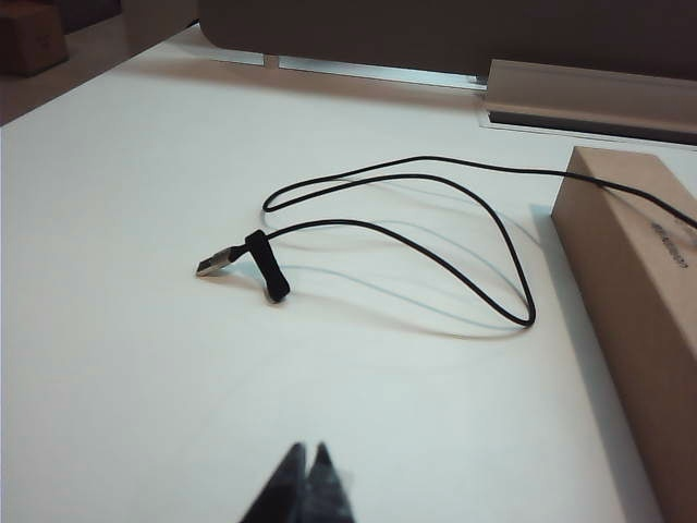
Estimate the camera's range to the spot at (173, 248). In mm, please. Looks like 362 mm.
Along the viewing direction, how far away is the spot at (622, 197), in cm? That's 33.4 cm.
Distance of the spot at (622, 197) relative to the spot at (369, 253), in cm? Estimated: 17.8 cm.
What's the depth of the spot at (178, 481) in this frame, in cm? Maybe 22.1 cm.
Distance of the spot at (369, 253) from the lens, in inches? 14.8 in, roughly.
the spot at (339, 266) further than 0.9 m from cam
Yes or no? no
